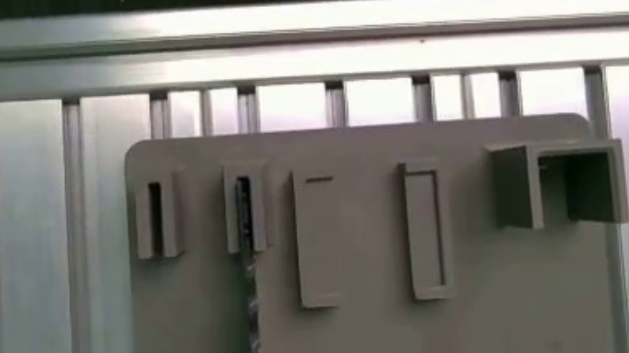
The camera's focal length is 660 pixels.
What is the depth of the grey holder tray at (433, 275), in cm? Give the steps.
Actual size ≈ 20.9 cm
Opposite edges: (136, 346), (613, 316)
Size in the image = sqrt((613 - 136)^2 + (346 - 316)^2) = 478 px
Distance from the camera = focal length * actual size / size in the image = 660 * 20.9 / 478 = 28.9 cm
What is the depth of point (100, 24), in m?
0.298
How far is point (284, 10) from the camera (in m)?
0.300
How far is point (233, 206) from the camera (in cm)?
26.9
